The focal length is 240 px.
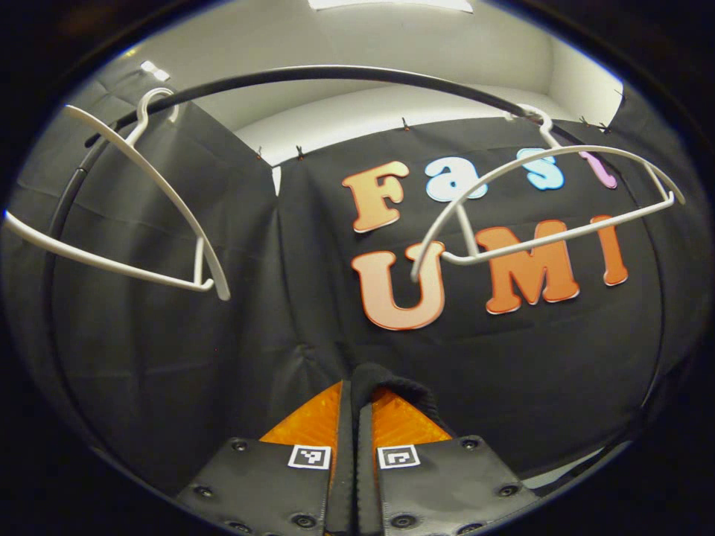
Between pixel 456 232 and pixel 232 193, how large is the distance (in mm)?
843

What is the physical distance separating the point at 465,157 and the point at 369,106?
40.15 inches

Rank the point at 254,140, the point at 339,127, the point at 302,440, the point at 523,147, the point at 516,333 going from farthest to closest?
the point at 254,140 → the point at 339,127 → the point at 523,147 → the point at 516,333 → the point at 302,440

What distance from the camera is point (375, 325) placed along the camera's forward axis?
0.823m

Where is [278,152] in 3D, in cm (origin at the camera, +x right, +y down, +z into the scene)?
(-48.2, -81.0, 125.9)

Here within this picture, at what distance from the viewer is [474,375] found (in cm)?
61.8

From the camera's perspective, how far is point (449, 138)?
34.79 inches

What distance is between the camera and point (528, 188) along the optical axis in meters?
0.699

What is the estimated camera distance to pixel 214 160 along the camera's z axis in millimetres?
686

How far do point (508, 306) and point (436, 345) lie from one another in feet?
0.903

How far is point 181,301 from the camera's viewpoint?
46.8cm

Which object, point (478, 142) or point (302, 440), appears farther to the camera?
point (478, 142)

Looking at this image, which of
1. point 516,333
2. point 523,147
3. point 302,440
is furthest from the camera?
point 523,147

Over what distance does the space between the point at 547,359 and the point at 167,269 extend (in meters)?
1.150

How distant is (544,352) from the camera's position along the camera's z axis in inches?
21.67

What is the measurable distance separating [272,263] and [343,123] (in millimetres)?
1216

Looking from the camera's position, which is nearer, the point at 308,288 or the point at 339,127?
the point at 308,288

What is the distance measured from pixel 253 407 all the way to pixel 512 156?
140.4cm

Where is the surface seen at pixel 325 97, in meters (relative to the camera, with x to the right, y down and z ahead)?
(-0.282, -1.742, 1.596)

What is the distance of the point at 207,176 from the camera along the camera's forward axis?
64.5cm

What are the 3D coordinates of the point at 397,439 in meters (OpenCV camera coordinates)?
(0.016, 0.078, 0.071)

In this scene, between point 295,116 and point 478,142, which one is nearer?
point 478,142

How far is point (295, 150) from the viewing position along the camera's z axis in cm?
122.8
